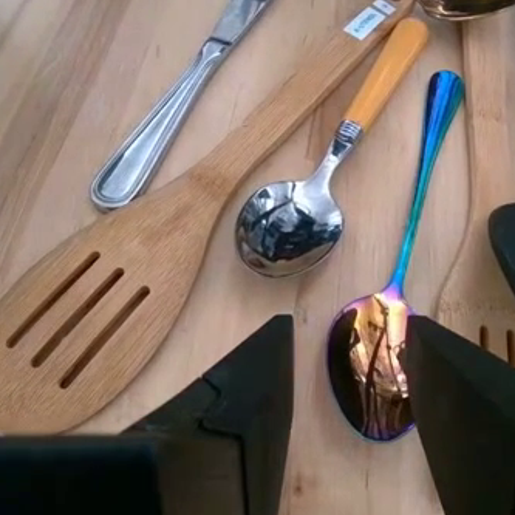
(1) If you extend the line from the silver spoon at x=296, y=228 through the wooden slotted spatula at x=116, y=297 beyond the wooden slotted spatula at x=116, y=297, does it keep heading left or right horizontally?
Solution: Left
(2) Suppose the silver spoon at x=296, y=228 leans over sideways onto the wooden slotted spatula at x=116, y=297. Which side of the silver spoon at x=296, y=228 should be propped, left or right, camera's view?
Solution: Left
